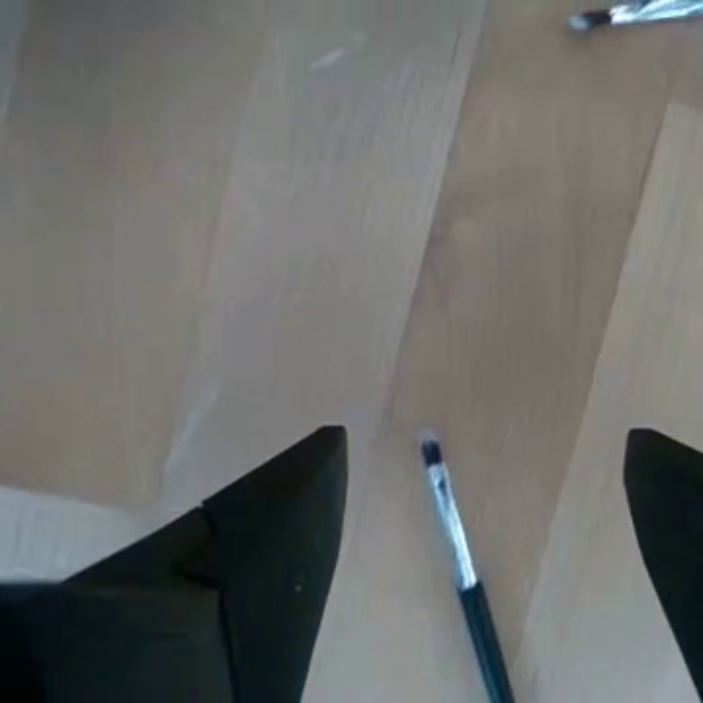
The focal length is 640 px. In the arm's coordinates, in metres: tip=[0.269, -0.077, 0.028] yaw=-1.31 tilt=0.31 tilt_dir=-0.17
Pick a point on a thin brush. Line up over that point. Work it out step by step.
Thin brush: at (461, 569)
Spot straight below the gripper: (454, 409)
Offset right in the picture ≈ 0.002 m
Offset up in the picture ≈ -0.039 m
Picture right, in the arm's axes = (cos(yaw), sin(yaw)) = (cos(-1.31), sin(-1.31)) = (0.258, -0.966)
Picture up, in the arm's axes = (-sin(yaw), cos(yaw)) = (0.966, 0.258)
Move = offset right × picture right + offset up × picture up = 0.002 × (0.258, -0.966) + (-0.039) × (0.966, 0.258) = (-0.037, -0.012) m
Target = tip + move = (0.269, -0.077) + (-0.037, -0.012) = (0.232, -0.089) m
Length of the move = √((-0.037)² + (-0.012)²) = 0.039 m
Lined up before the move (within 0.02 m)? 0.039 ≥ 0.02, so no
